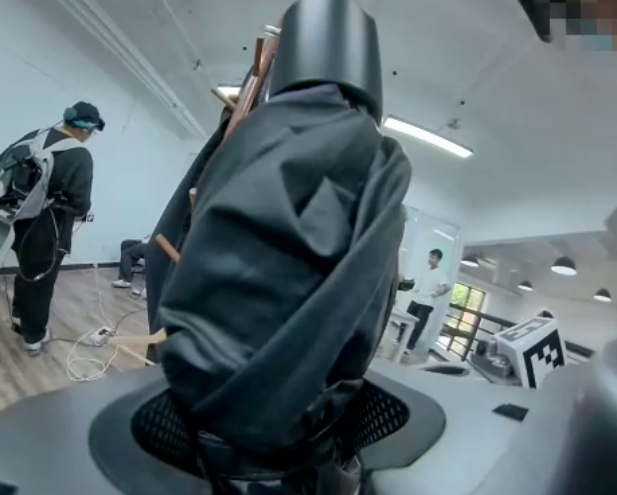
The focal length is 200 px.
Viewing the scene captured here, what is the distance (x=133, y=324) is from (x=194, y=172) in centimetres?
182.0

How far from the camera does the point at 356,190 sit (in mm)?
86

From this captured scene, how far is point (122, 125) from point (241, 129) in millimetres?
3618

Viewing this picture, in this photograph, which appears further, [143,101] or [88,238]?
[143,101]

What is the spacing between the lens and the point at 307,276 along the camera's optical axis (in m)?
0.07

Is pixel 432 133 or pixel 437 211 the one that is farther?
pixel 437 211

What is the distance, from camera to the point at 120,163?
2.12 m

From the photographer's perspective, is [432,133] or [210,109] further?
[210,109]

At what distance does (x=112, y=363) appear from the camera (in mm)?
830

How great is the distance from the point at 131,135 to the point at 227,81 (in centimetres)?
171.5

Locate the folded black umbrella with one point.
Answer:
(289, 271)

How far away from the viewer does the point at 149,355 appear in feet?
1.36

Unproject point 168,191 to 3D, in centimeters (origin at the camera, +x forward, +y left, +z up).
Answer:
(334.8, 269.4, 116.2)

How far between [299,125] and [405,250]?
3946mm

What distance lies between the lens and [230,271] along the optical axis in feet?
0.22

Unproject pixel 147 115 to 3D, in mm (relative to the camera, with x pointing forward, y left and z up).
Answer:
(2312, 2448, 2214)

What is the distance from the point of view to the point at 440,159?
11.831 ft

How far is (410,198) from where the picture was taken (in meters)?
3.65
